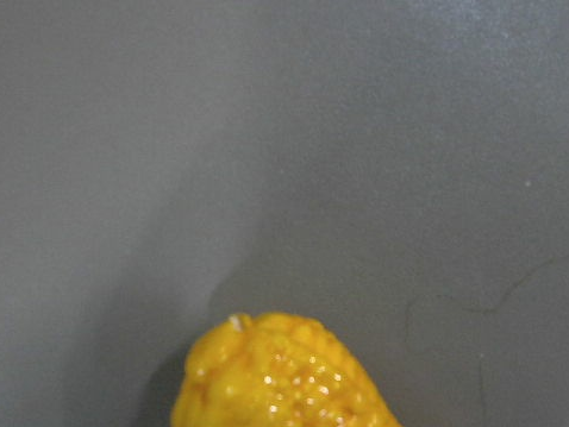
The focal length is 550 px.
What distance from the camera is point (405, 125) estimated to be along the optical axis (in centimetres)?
14.9

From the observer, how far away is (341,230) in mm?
151

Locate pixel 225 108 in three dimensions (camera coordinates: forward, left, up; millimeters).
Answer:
(148, 16, 28)

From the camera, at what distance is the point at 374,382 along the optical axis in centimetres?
15.5

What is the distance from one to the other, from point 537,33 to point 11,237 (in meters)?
0.154

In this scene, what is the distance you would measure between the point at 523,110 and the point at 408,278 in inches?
2.22

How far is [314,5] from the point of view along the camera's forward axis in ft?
0.480

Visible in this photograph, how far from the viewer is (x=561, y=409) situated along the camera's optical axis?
0.157 m

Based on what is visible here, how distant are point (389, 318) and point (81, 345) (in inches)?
3.35

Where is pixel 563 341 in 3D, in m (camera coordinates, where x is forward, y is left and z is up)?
(0.155, -0.079, -0.036)

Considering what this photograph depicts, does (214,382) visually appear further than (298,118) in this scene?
No

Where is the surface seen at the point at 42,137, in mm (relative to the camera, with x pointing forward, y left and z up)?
(147, 65, 20)

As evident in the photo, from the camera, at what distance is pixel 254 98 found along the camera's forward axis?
0.148 m

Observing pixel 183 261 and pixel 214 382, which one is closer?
pixel 214 382

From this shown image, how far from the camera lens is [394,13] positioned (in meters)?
0.147

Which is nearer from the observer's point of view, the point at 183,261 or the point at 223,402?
the point at 223,402

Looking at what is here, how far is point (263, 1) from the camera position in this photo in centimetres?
14.6

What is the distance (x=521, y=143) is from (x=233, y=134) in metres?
0.079

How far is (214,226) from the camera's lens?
0.493ft

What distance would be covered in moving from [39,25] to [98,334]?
0.085m

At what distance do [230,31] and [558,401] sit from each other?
5.45 inches
